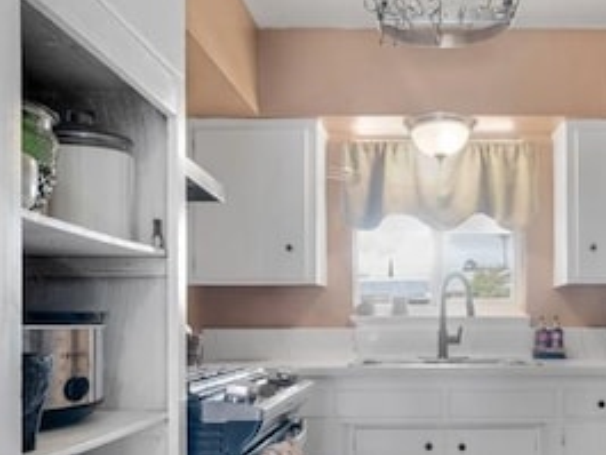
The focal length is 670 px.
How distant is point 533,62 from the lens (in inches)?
124

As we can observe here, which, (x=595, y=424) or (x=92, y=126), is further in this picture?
(x=595, y=424)

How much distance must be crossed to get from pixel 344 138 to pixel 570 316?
153 cm

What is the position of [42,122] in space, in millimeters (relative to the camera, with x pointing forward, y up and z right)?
(1158, 150, -381)

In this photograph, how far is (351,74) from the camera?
3.27m

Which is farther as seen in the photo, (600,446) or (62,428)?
(600,446)

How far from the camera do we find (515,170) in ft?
11.3

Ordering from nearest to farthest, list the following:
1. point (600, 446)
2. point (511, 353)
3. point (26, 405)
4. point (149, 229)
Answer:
1. point (26, 405)
2. point (149, 229)
3. point (600, 446)
4. point (511, 353)

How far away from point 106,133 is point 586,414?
227 centimetres

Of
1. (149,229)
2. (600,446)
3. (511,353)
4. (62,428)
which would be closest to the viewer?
(62,428)

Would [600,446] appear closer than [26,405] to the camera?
No

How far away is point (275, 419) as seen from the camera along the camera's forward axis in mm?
1715

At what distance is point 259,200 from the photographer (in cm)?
330

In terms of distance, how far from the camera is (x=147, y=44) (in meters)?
1.36

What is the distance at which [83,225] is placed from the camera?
1303mm

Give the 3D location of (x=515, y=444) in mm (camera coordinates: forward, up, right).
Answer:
(2734, -948, 925)

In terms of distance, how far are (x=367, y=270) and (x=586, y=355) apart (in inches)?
49.7

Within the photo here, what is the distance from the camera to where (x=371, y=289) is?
3.66 metres

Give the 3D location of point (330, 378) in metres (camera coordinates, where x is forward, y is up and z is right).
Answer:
(2.91, -0.66, 0.13)

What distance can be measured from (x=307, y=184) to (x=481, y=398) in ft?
4.22

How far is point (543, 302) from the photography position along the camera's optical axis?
339 centimetres

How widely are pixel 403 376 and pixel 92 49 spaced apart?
6.79ft

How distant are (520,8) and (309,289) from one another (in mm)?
1706
